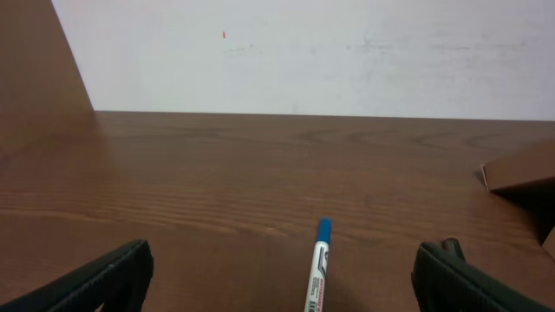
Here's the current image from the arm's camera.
Which lies at a shorter distance from the camera: the point at (477, 144) or the point at (459, 237)?
The point at (459, 237)

What is the direct line distance between the point at (477, 144) and the point at (181, 162)? (in cm)
~52.0 centimetres

For this photo, is the point at (181, 162) or the point at (203, 74) closer to the camera?
The point at (181, 162)

What is the depth value of the point at (189, 38)? (in cm)
~59.1 centimetres

